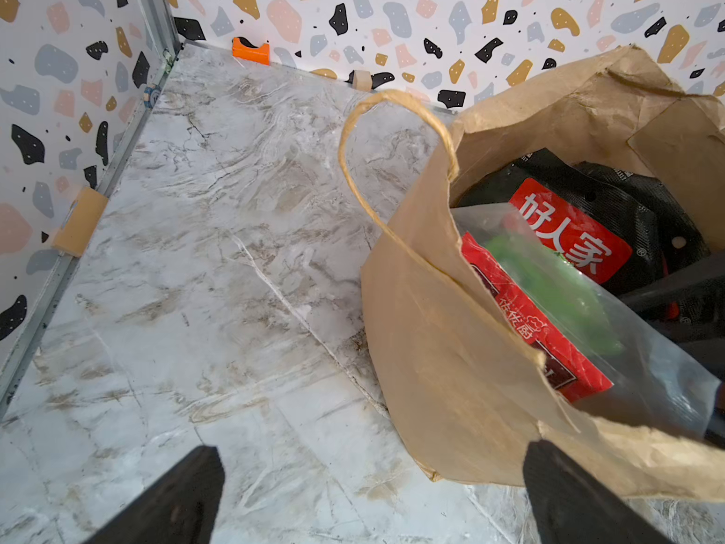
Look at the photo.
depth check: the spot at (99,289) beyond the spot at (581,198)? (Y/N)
Y
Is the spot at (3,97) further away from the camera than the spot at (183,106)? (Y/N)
N
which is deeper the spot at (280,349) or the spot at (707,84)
The spot at (707,84) is the farther one.
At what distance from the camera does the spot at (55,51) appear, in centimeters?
Estimated at 39.1 centimeters.
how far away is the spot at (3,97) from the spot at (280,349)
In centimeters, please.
36.8 centimeters
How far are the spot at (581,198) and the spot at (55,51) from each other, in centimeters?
58.4 centimeters or so.
